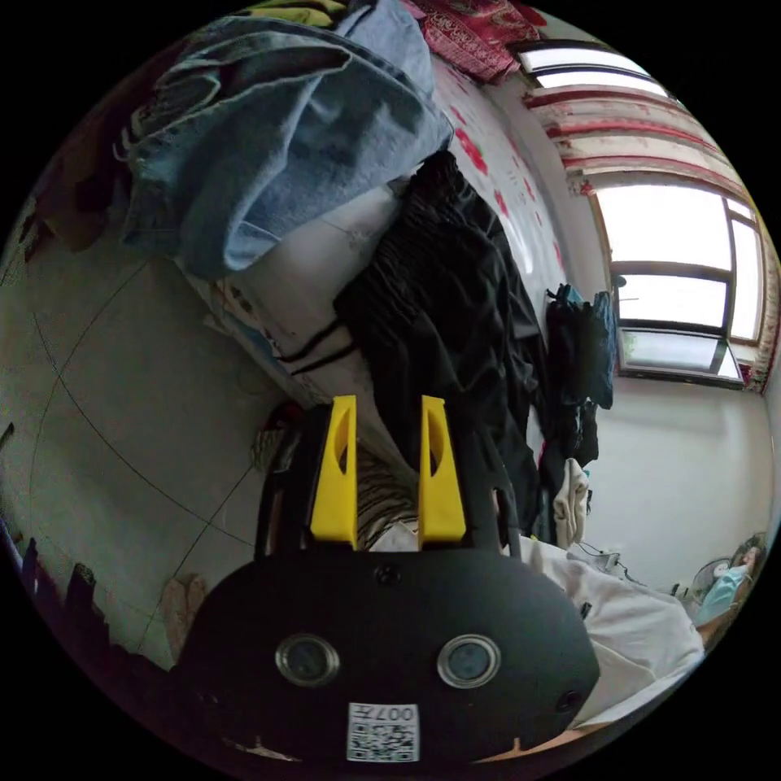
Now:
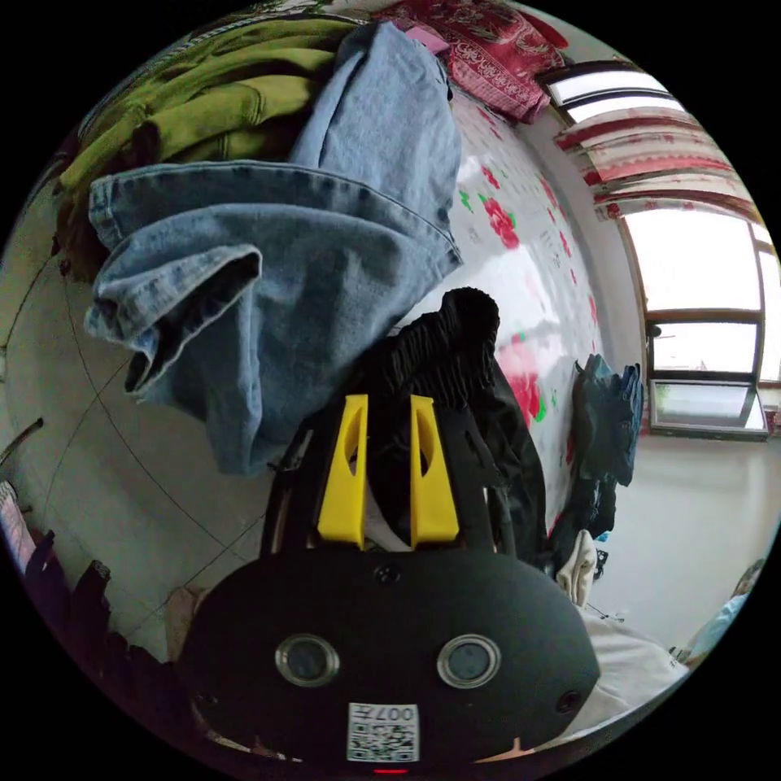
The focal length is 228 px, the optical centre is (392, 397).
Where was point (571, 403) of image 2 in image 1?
[546, 327]
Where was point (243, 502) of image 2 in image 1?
[221, 469]
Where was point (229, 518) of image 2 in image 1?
[208, 490]
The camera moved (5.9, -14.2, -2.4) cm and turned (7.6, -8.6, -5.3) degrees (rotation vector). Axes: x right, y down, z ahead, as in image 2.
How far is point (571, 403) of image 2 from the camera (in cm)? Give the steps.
Same point in image 1: (546, 327)
Lens distortion: too large to triangulate
Depth ≈ 71.8 cm
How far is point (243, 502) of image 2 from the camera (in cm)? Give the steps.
Same point in image 1: (221, 469)
Lens distortion: too large to triangulate
Depth ≈ 89.4 cm
